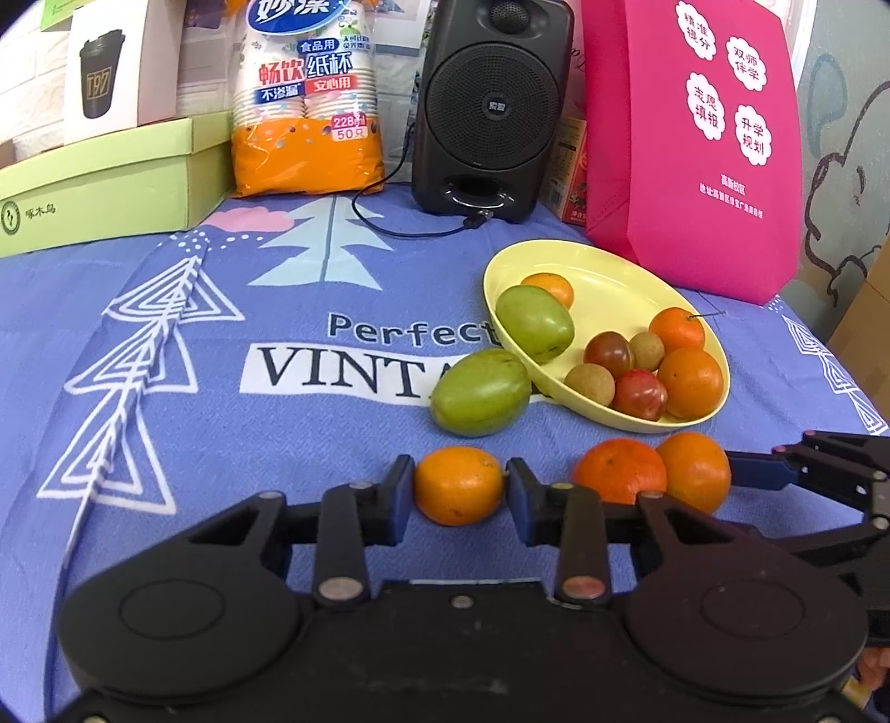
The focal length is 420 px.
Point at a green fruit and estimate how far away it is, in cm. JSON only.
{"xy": [481, 391], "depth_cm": 17.9}
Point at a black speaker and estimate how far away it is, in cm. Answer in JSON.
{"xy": [493, 105], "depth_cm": 30.3}
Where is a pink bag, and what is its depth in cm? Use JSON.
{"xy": [701, 144], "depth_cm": 30.2}
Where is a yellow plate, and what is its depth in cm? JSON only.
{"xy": [612, 277], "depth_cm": 33.0}
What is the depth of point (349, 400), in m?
0.189
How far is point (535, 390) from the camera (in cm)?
22.3
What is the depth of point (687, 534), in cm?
7.9
